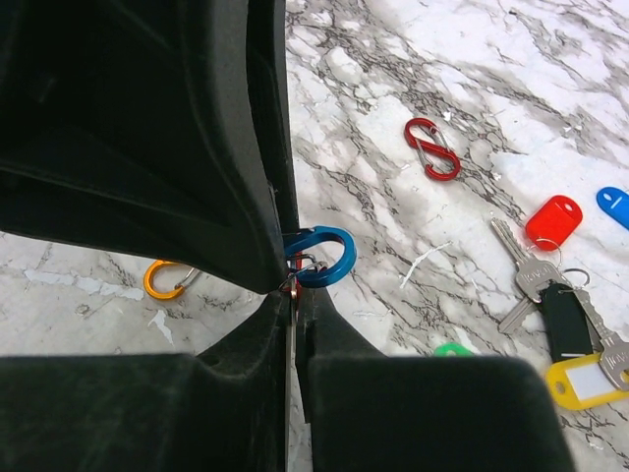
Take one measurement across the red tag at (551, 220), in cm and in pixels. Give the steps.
True size ≈ 2.1 cm
Endpoints: (540, 209), (567, 235)
Size in the image = √((567 - 540)² + (235 - 209)²) = 37 px
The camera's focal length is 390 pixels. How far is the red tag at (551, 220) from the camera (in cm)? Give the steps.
Depth = focal length × true size / size in the image = 390 × 2.1 / 37 = 22.1 cm
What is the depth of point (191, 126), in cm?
6.9
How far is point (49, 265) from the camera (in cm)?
20.0
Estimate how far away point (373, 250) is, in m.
0.22
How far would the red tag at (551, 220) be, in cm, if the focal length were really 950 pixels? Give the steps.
Depth = focal length × true size / size in the image = 950 × 2.1 / 37 = 53.9 cm
